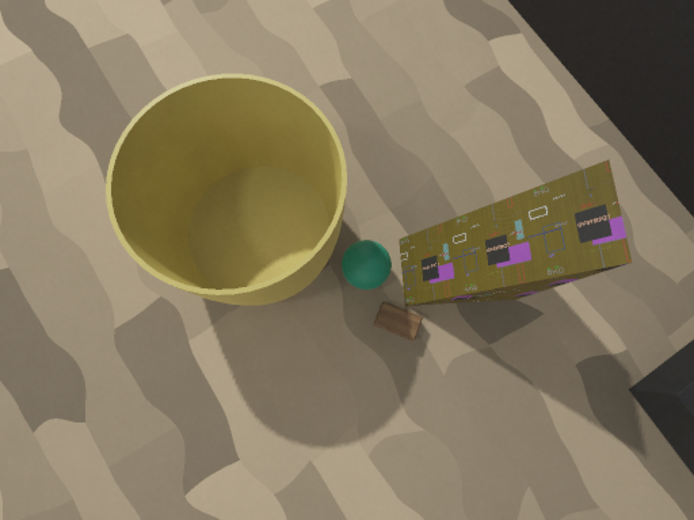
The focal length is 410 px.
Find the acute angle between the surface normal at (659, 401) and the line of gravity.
90°

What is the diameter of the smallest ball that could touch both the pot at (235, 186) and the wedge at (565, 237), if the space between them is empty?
6.1 centimeters

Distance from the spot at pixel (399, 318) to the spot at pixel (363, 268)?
5.4 centimeters

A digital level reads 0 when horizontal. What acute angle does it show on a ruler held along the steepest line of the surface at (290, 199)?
0°

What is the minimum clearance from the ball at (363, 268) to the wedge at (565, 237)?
1.9 centimeters

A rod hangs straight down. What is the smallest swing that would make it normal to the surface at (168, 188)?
85°

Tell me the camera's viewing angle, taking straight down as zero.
14°

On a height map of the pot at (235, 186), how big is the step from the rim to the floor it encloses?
11.3 centimeters

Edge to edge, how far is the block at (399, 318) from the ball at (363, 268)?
1.3 centimeters

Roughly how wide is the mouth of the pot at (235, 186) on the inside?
14.4 centimeters

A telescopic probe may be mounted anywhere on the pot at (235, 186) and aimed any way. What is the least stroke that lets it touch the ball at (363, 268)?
1.0 centimeters

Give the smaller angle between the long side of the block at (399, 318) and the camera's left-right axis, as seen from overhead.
22°

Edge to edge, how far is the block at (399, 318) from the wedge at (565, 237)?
0.6 centimeters

